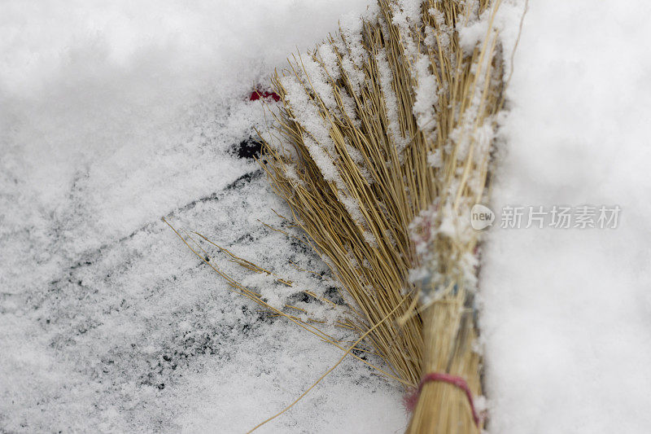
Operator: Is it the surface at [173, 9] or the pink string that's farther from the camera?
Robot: Of the surface at [173, 9] and the pink string, the more distant from the viewpoint is the surface at [173, 9].
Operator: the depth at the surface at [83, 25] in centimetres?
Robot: From the lens, the surface at [83, 25] is about 48.4 cm away.
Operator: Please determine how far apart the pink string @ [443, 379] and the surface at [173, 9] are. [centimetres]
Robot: The distance from the pink string @ [443, 379] to the surface at [173, 9] is 39.1 cm.
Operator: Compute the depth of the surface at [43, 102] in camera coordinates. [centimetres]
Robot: The depth of the surface at [43, 102] is 47.9 cm.
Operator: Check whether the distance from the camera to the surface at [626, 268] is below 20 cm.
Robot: No
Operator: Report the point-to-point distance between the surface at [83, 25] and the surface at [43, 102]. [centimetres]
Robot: In the real scene, the surface at [83, 25] and the surface at [43, 102] are separated by 7.6 cm, point to point.
